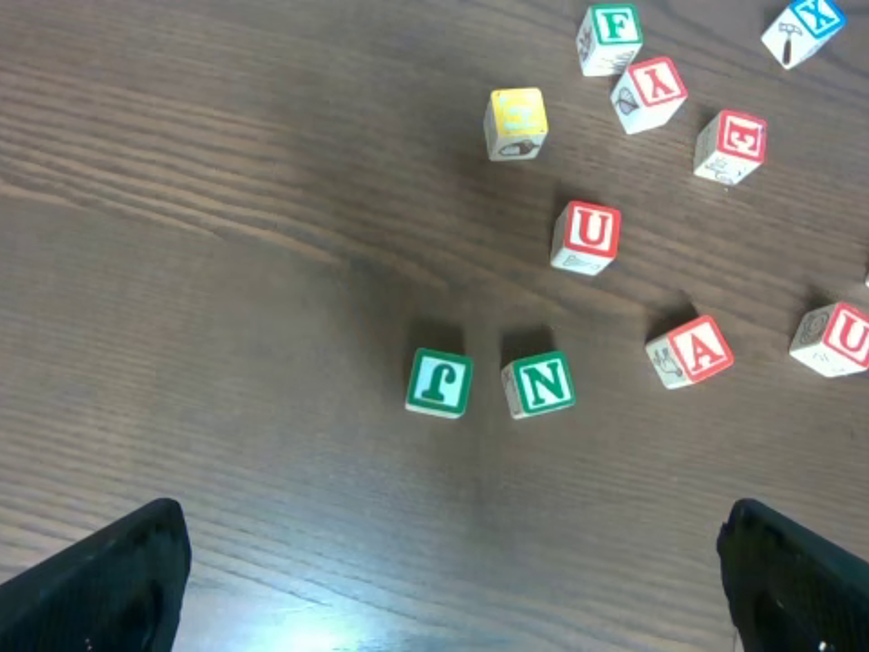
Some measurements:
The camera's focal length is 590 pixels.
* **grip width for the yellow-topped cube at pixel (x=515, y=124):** 36 millimeters
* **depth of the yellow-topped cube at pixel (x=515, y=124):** 342 millimeters
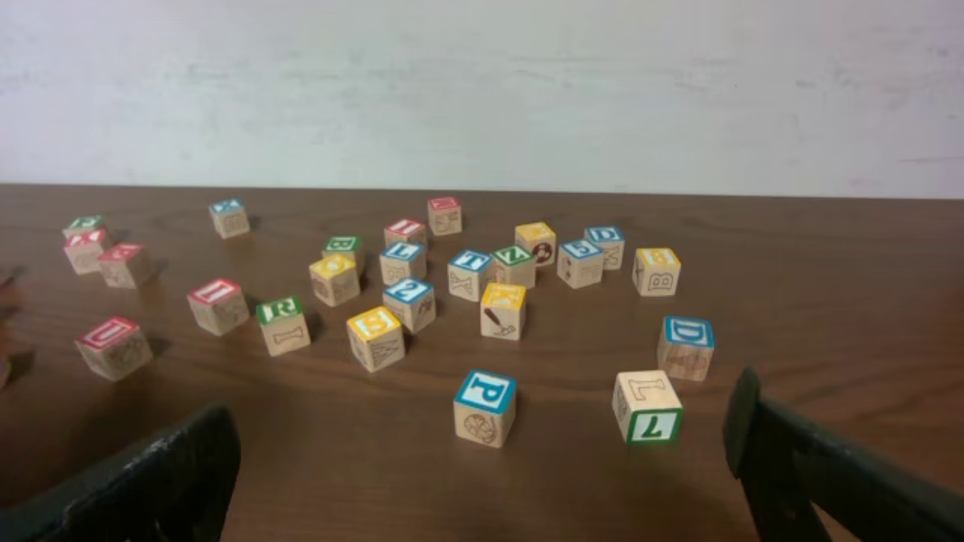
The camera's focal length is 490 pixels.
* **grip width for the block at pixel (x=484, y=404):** 36 millimeters
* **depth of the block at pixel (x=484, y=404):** 283 millimeters
